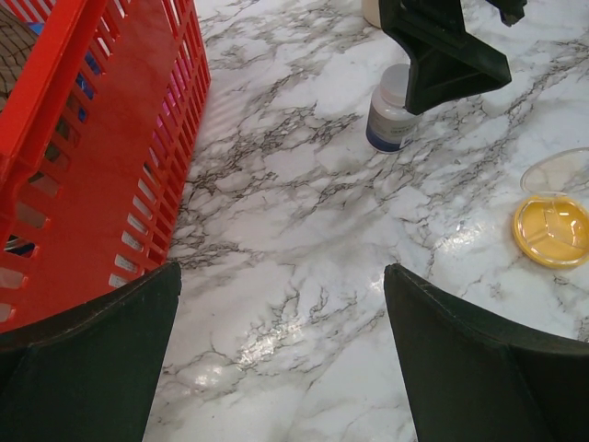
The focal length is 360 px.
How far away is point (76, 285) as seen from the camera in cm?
21.5

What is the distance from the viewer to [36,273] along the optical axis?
179 millimetres

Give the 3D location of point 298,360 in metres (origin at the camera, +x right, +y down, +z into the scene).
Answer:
(0.002, 0.123, 0.329)

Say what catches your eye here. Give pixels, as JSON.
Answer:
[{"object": "shallow clear dish", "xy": [552, 173]}]

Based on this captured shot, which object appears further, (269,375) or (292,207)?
(292,207)

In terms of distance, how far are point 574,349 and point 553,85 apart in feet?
1.55

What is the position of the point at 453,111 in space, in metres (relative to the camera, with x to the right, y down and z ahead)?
(0.180, -0.131, 0.413)

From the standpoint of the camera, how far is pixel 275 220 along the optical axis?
380 millimetres

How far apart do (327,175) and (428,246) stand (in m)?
0.13

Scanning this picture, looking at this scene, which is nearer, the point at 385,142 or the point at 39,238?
the point at 39,238

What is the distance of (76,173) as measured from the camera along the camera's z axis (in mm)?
201

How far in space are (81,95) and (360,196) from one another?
0.27 m

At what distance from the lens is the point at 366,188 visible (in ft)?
1.27

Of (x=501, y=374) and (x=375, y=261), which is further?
(x=375, y=261)

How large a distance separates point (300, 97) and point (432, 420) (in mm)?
400

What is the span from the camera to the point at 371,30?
1.532 ft

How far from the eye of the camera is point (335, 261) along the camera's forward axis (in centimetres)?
35.9

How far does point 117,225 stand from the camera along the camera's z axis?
0.26 meters
